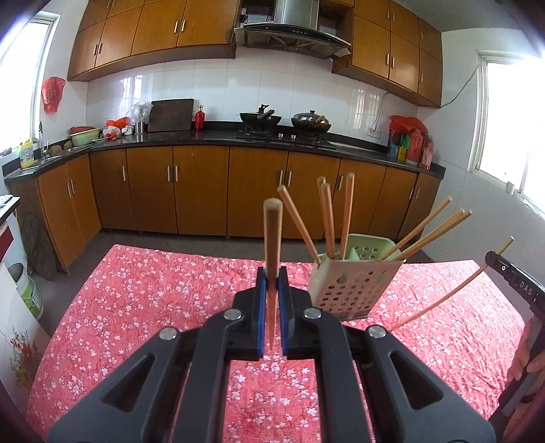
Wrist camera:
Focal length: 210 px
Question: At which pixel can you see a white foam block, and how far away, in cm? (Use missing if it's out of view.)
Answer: missing

Question: Distance from camera: which is greater, the spot at (156, 158) or the holder at (354, 290)? (Use missing if it's out of view.)
Answer: The spot at (156, 158).

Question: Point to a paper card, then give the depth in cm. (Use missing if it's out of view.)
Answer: missing

Question: how far is the tablecloth at (136, 300) from the spot at (163, 333) in real life
(Use missing if it's out of view.)
Answer: 33 cm.

Question: what's the real distance the spot at (447, 243) to the spot at (160, 211)
Answer: 248 cm.

